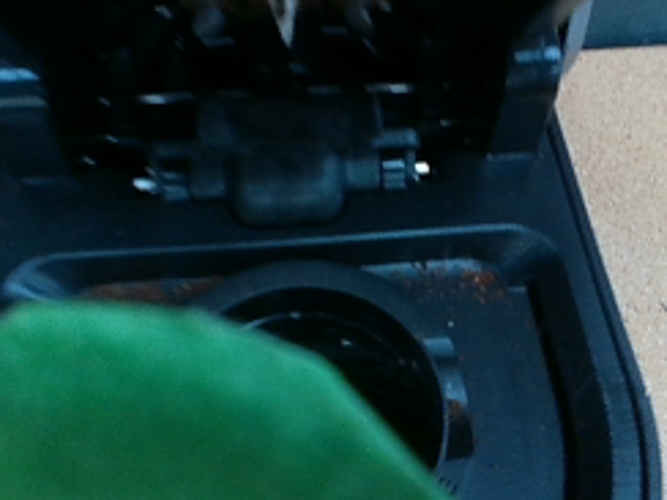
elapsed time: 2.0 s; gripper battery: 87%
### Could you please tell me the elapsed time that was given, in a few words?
2.0 s

### Let me know the depth of the spot at pixel (36, 66). In metres, please. A rough figure will do.
0.14 meters

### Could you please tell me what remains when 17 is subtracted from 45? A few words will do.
28

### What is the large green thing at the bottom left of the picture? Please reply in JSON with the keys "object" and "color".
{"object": "soft, cloth-like item", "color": "green"}

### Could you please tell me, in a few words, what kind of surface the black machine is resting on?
A tan, speckled surface

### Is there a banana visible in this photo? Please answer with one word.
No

